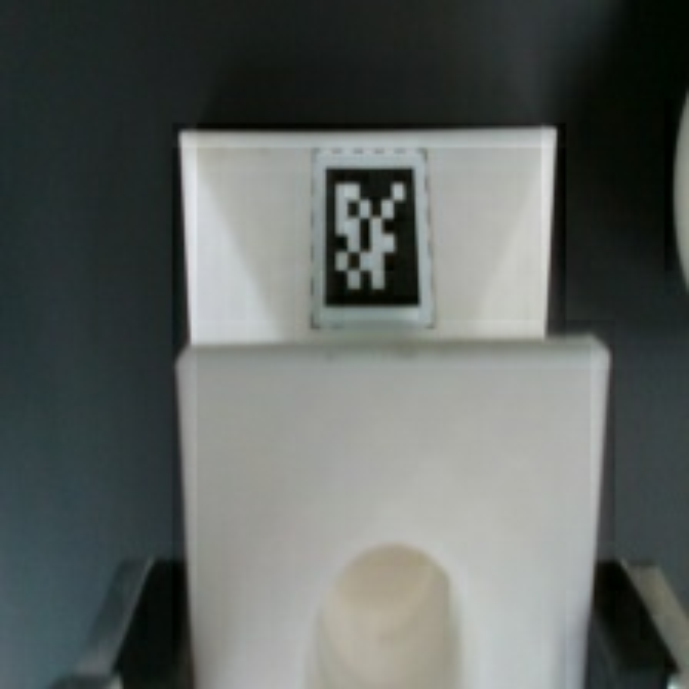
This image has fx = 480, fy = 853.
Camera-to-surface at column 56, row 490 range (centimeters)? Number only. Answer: 13.0
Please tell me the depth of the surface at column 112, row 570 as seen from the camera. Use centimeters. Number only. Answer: 13.3
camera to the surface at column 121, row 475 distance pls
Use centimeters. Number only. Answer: 13.0
